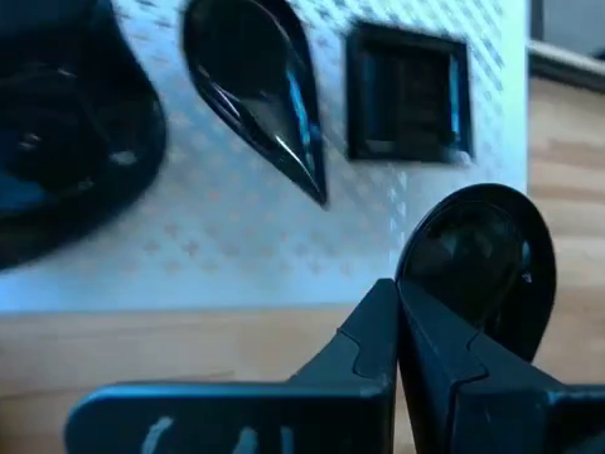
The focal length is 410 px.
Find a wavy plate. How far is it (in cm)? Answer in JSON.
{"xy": [44, 139], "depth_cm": 15.3}
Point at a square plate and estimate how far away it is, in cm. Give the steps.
Pixel: (407, 93)
Edges: (409, 30), (409, 160)
Apparent size = 160 − 30 = 130 px
Actual size ≈ 6.7 cm
Depth = focal length × actual size ÷ apparent size = 410 × 6.7 ÷ 130 = 21.1 cm
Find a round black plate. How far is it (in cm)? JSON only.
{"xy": [480, 273], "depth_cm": 13.1}
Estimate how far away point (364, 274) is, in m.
0.210
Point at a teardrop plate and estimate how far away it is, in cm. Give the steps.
Pixel: (260, 87)
Edges: (213, 110), (315, 93)
Apparent size = √((315 − 213)² + (110 − 93)²) = 103 px
Actual size ≈ 4.6 cm
Depth = focal length × actual size ÷ apparent size = 410 × 4.6 ÷ 103 = 18.3 cm
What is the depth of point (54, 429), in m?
0.278
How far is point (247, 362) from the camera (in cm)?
33.2
